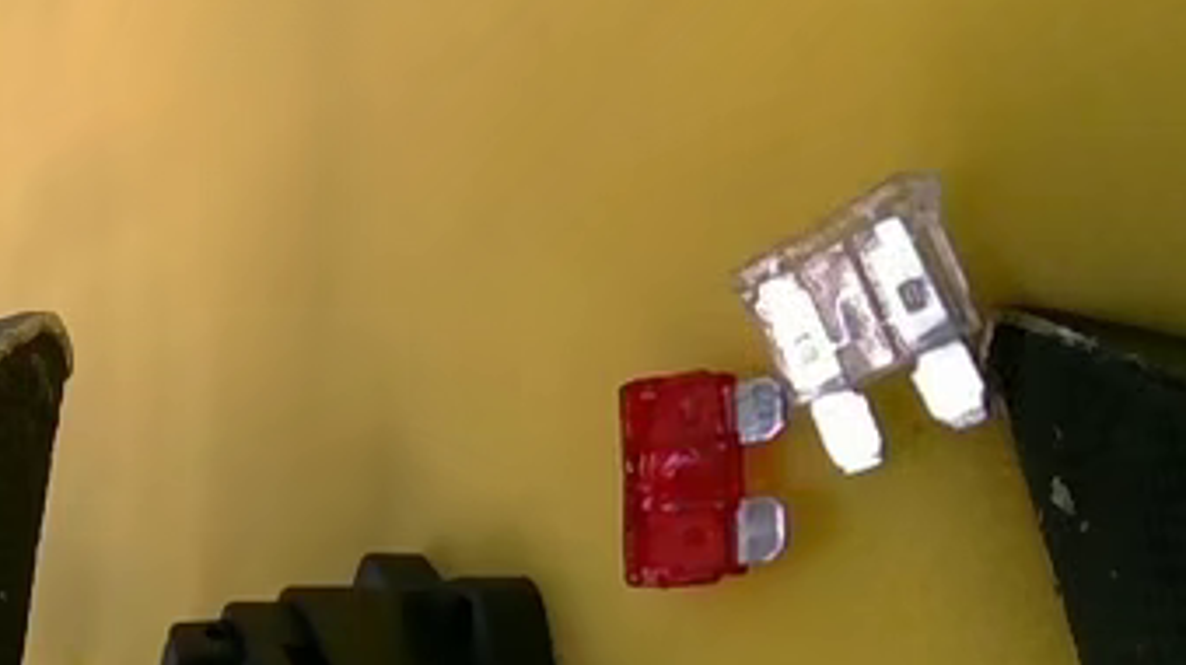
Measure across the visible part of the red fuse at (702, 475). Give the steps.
Actual size ≈ 1.8 cm
Edges: (700, 372), (706, 582)
Size in the image = √((706 - 700)² + (582 - 372)²) = 210 px
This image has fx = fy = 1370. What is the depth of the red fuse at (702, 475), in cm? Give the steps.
Distance from the camera = focal length · actual size / size in the image = 1370 · 1.8 / 210 = 11.7 cm
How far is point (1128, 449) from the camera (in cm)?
8.1
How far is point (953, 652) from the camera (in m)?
0.097
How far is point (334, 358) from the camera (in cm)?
20.0
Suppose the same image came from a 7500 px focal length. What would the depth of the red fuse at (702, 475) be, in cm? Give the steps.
Distance from the camera = focal length · actual size / size in the image = 7500 · 1.8 / 210 = 64.3 cm
